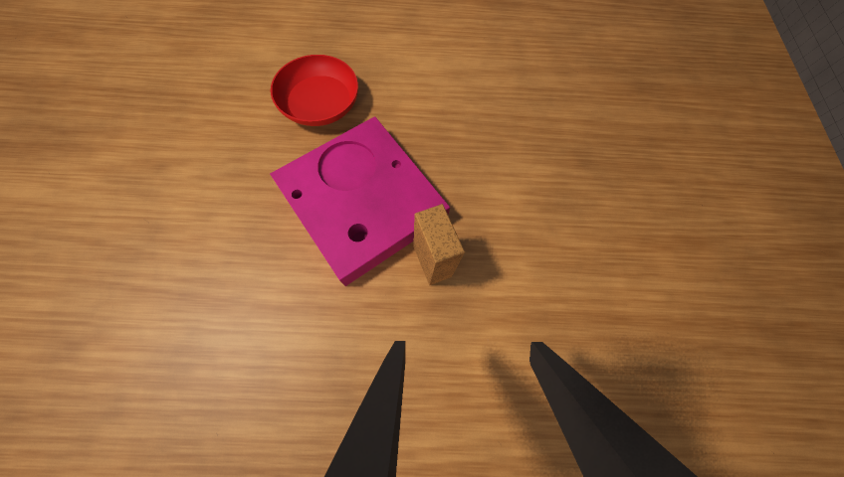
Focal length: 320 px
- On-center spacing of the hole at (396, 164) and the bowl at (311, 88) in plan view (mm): 127
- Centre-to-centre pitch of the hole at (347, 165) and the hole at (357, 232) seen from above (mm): 68
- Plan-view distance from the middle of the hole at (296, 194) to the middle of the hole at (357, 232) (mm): 67
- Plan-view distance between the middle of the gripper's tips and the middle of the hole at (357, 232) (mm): 122
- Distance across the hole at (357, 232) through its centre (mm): 17
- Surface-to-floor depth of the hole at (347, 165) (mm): 4
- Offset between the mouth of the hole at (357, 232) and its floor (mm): 20
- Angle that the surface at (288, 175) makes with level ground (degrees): 0
